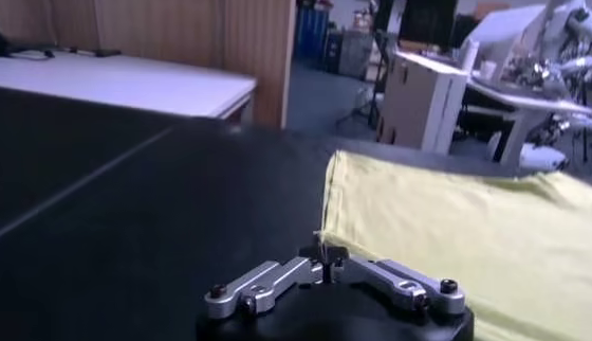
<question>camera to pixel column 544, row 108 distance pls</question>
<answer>Depth: 1337 millimeters.</answer>
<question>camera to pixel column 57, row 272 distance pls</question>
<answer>Depth: 310 millimeters.</answer>
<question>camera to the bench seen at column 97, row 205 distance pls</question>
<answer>Depth: 411 millimeters.</answer>
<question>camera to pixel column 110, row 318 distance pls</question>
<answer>Depth: 273 millimeters.</answer>
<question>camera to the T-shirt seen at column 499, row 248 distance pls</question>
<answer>Depth: 411 millimeters.</answer>
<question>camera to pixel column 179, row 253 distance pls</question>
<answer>Depth: 352 millimeters.</answer>
